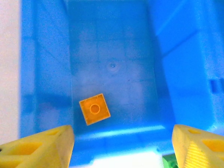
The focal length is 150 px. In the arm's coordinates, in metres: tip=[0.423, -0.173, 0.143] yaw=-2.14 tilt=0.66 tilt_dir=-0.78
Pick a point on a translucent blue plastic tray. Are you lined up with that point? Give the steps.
Translucent blue plastic tray: at (45, 62)
Spot straight below the gripper: (110, 118)
Error right in the image ~ -0.064 m
Error up in the image ~ 0.055 m
Image right, in the arm's axes = (cos(yaw), sin(yaw)) = (cos(-2.14), sin(-2.14)) = (-0.539, -0.842)
Image up, in the arm's axes = (-sin(yaw), cos(yaw)) = (0.842, -0.539)
Move = error right * image right + error up * image up = -0.064 * (-0.539, -0.842) + 0.055 * (0.842, -0.539) = (0.081, 0.024) m
Goal = tip + move = (0.423, -0.173) + (0.081, 0.024) = (0.504, -0.149) m
Distance to move = sqrt(0.081**2 + 0.024**2) = 0.084 m
Lined up (within 0.02 m)? 0.084 >= 0.02, so no
